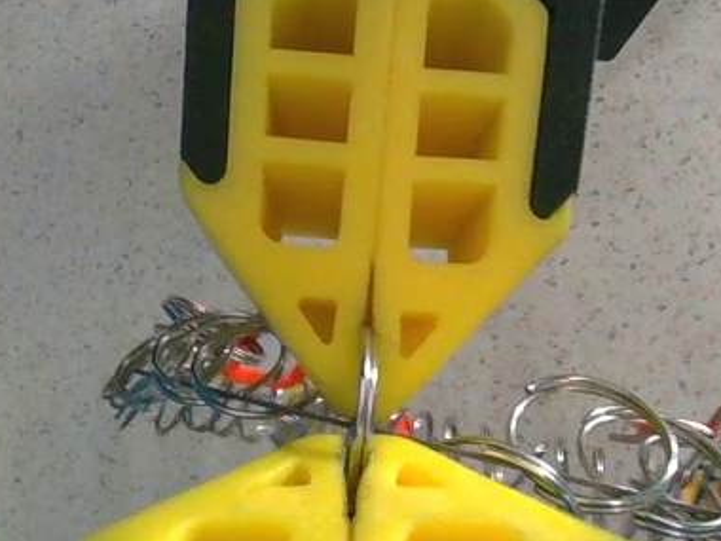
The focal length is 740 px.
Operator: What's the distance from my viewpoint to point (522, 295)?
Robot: About 34.6 cm.
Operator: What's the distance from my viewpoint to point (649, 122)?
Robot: About 34.7 cm.
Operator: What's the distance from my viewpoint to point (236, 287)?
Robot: About 38.4 cm.
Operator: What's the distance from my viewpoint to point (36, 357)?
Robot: About 40.7 cm.
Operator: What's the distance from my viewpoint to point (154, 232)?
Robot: About 40.5 cm.
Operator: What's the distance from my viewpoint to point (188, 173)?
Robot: About 9.3 cm.
